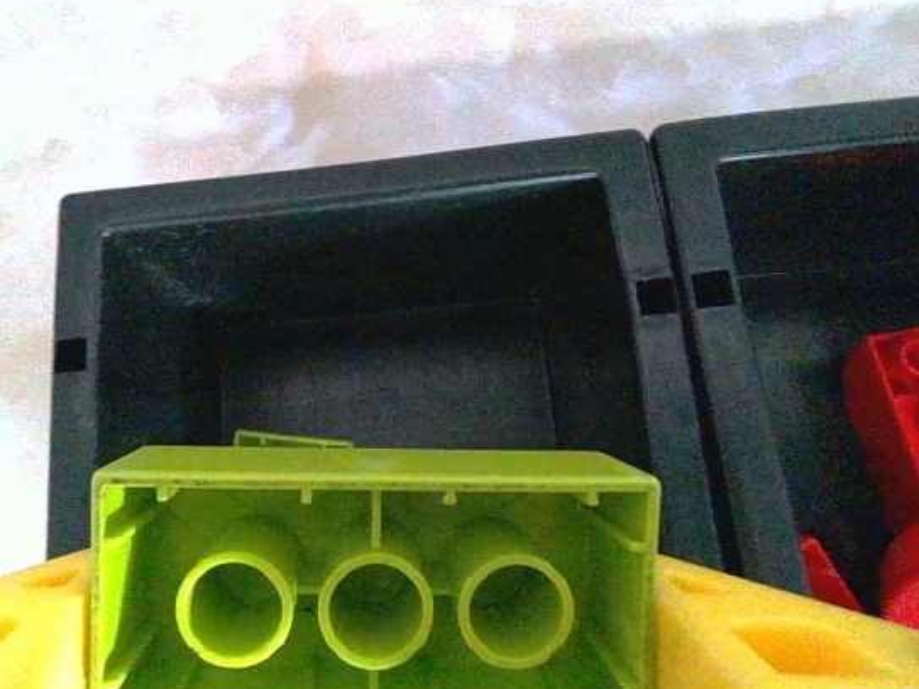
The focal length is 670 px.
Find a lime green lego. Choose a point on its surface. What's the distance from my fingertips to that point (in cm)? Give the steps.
Where the fingertips would meet: pixel (373, 582), depth ≈ 9.4 cm
Lime green lego: pixel (305, 595), depth ≈ 8.2 cm
Ahead = object depth - fingertip depth = 8.2 - 9.4 = -1.2 cm
Right of the fingertips ≈ -0.8 cm
Down from the fingertips ≈ -0.3 cm
Distance = √(ahead² + right² + down²) = √((-1.2)² + (-0.8)² + (-0.3)²) = 1.5 cm
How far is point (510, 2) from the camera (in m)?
0.229
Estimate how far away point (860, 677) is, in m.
0.060
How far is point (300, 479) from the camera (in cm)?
7.3
